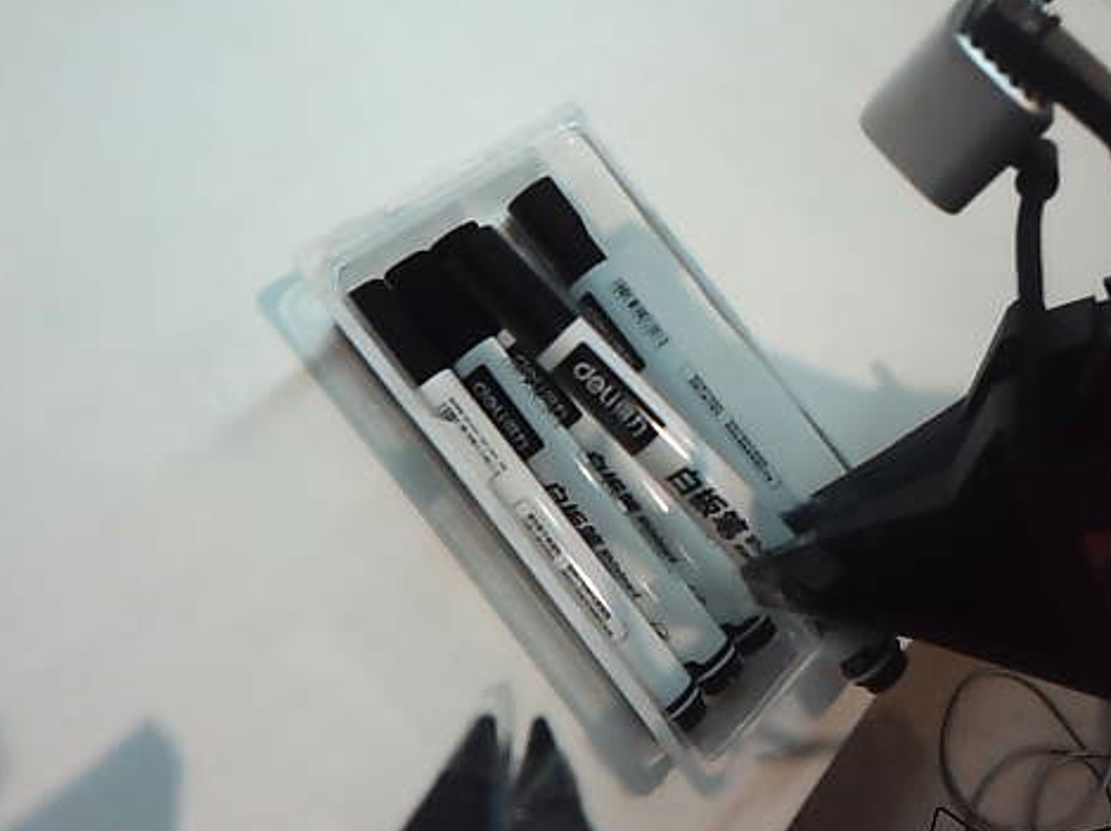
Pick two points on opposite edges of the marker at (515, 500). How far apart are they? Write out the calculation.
Physical size ≈ 14.1 cm
Edge pixels: (354, 292), (690, 727)
Size in the image = √((690 - 354)² + (727 - 292)²) = 550 px
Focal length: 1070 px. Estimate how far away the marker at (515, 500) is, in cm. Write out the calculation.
Distance = focal length · physical size / size in the image = 1070 · 14.1 / 550 = 27.4 cm
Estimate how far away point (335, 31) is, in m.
0.325
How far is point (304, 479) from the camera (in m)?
0.270
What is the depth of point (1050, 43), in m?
0.175
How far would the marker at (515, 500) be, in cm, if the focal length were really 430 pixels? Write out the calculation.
Distance = focal length · physical size / size in the image = 430 · 14.1 / 550 = 11.0 cm
